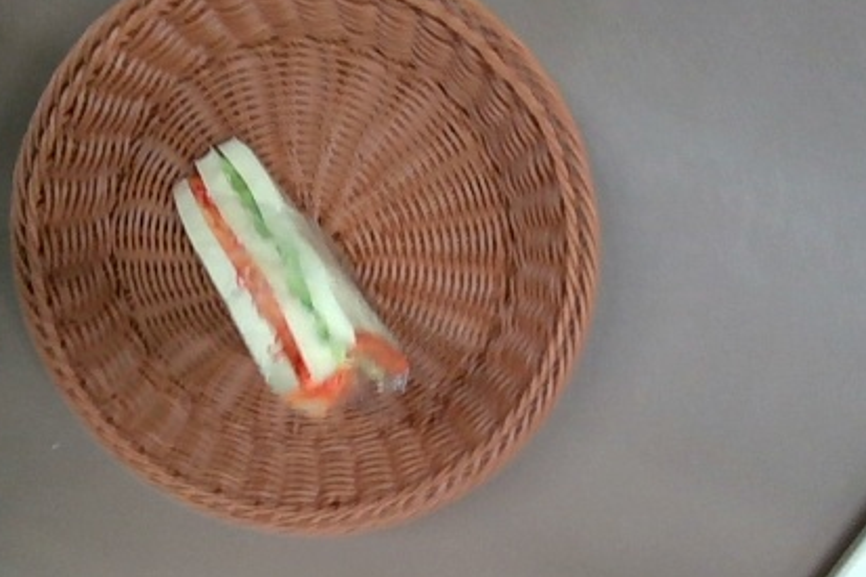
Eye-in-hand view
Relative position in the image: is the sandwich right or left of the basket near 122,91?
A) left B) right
B

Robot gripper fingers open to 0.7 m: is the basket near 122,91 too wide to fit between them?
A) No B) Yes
A

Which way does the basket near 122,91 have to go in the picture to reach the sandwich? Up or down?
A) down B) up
A

